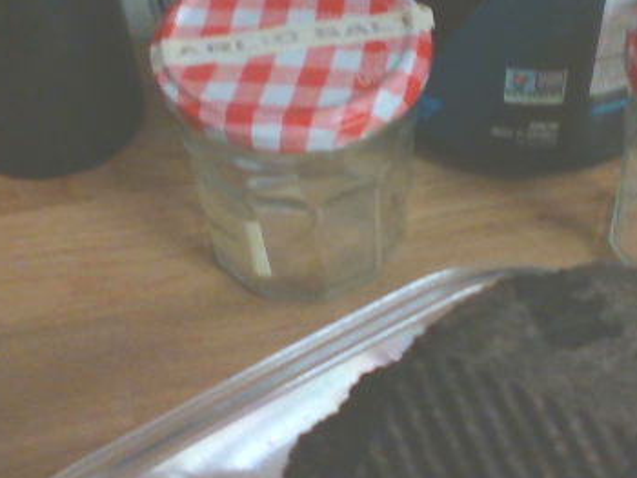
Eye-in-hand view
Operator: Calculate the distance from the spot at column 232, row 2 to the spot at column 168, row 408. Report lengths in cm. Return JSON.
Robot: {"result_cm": 13.1}
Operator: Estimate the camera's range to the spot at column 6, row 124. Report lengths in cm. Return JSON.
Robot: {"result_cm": 40.5}
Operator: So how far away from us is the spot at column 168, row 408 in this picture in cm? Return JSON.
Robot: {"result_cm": 36.2}
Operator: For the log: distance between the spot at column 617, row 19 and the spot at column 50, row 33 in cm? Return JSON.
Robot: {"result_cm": 19.1}
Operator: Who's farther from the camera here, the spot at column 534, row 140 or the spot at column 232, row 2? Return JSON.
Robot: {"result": "spot at column 534, row 140"}
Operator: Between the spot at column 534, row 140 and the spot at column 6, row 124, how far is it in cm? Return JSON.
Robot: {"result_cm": 19.1}
